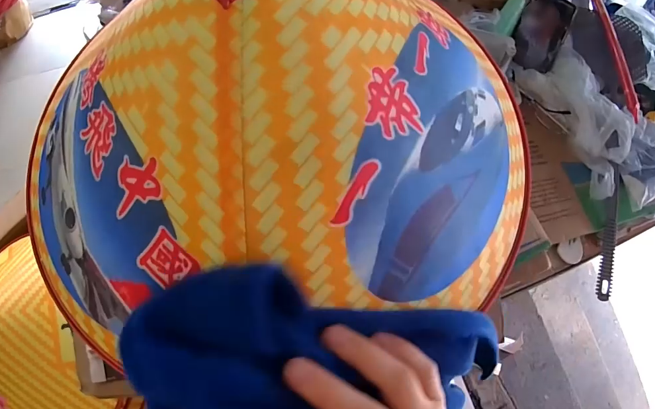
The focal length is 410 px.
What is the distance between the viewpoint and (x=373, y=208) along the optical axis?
0.20 metres

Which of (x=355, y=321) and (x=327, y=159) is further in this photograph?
(x=355, y=321)

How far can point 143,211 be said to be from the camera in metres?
0.19

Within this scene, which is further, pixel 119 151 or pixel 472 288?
pixel 472 288

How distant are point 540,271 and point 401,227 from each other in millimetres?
301

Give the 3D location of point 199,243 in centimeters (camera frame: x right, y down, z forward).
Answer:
(-6.3, 1.8, 19.2)

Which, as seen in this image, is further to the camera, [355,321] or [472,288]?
[472,288]

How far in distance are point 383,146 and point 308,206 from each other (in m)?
0.05

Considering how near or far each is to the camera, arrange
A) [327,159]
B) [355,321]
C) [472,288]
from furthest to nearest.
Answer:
[472,288]
[355,321]
[327,159]

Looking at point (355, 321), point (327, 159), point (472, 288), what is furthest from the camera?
point (472, 288)

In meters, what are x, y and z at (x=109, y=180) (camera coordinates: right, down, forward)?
(-0.115, -0.016, 0.196)

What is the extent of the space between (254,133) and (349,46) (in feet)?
0.20

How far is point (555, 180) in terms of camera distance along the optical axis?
467mm

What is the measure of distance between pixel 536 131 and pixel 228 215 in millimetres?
465

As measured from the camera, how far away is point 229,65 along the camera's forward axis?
16.7 cm

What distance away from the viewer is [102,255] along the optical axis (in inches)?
8.21

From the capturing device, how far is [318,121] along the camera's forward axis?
0.18 m

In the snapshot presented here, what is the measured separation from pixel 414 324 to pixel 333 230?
74 mm

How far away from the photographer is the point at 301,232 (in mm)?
193

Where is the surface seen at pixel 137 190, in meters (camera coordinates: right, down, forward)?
(-0.095, -0.009, 0.189)

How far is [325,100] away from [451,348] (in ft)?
0.52

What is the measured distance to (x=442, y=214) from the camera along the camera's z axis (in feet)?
0.74

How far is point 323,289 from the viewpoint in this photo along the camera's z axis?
20.4 centimetres
